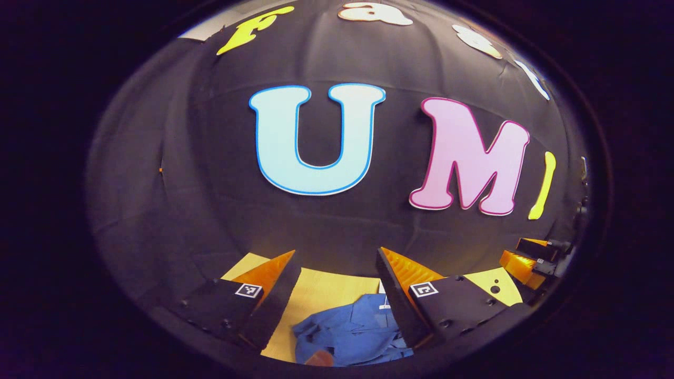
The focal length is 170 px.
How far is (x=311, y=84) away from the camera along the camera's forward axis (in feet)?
1.061

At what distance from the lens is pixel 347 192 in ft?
1.407

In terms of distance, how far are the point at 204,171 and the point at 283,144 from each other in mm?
415

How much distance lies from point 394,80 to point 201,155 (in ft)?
2.323

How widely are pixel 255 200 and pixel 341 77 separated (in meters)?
0.495

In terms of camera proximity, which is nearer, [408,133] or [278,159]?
[408,133]

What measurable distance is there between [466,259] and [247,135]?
0.866 meters

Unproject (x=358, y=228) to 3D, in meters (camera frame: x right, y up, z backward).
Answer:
(0.058, -0.114, -0.472)

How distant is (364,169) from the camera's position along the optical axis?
38.3 centimetres

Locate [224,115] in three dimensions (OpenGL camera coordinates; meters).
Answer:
(-0.386, 0.299, -0.414)

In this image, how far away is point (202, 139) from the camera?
0.466 metres

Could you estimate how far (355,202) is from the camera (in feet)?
1.436

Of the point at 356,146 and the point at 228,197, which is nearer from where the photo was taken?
the point at 356,146

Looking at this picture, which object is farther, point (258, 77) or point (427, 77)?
point (258, 77)

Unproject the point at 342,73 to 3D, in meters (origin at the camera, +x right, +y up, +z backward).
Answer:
(0.009, 0.316, -0.297)

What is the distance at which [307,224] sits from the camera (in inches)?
20.17

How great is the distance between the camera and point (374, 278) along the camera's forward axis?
0.501 meters

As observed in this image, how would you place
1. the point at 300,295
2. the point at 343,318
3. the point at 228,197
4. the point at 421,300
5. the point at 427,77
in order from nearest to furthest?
the point at 421,300, the point at 427,77, the point at 343,318, the point at 300,295, the point at 228,197

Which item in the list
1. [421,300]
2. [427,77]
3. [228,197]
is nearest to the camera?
[421,300]

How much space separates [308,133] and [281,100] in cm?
12.9

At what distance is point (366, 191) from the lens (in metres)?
0.416

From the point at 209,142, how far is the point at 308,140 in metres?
0.421

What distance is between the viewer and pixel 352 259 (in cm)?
53.5
